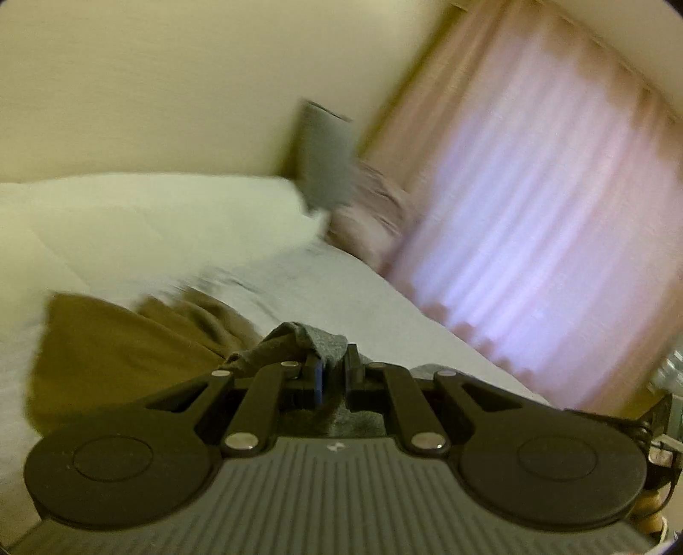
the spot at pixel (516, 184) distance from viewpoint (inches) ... 59.0
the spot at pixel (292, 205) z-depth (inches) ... 40.9
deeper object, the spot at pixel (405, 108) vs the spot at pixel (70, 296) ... spot at pixel (405, 108)
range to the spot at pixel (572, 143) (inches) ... 51.4
